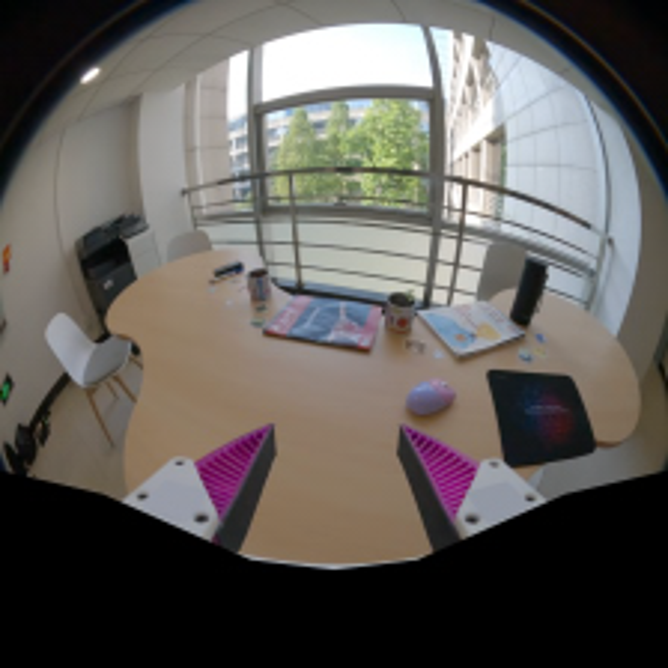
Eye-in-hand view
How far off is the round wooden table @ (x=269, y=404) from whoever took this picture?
0.46 m
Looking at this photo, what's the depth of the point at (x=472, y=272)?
1.69 m
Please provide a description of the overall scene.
The photograph shows an indoor room in which a two-fingered gripper is positioned over a curved, light wooden table holding several everyday items. Behind the table, a large window with a metal railing looks out onto green trees and neighbouring buildings.
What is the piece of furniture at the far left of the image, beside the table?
It is a white chair with slender wooden legs.
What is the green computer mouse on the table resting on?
The computer mouse is pink and purple rather than green, and it rests directly on the tabletop.
